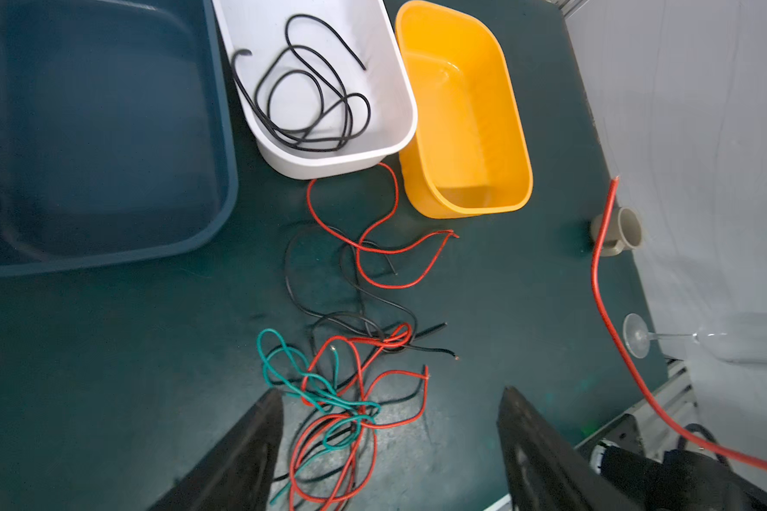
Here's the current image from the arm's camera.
Gust hitting the white bin at pixel (251, 15) on its centre-facing side: would it move right or left in the photo?
Left
To drag the blue bin at pixel (110, 180) toward the centre of the photo, which way should it be pulled, right or left?
Right
